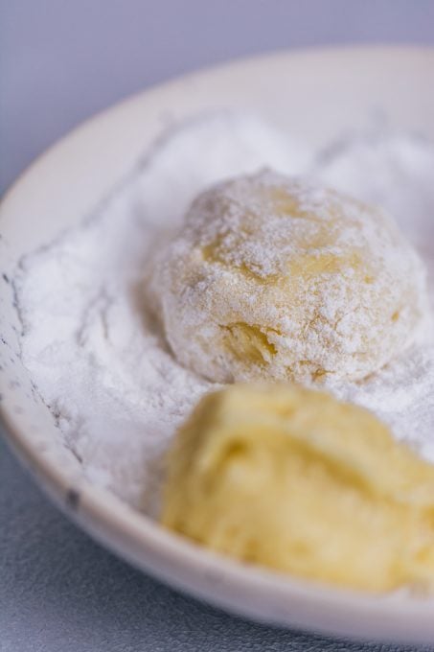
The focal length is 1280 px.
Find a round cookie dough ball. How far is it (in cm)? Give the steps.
Location: (286, 284)
Edges: (152, 276), (424, 291)
Size in the image = sqrt((424 - 152)^2 + (291 - 276)^2) = 272 px
Real size: about 3.9 cm
Depth = focal length * real size / size in the image = 1280 * 3.9 / 272 = 18.4 cm
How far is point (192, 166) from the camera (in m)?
0.226
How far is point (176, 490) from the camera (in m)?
0.151
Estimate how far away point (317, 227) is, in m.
0.186
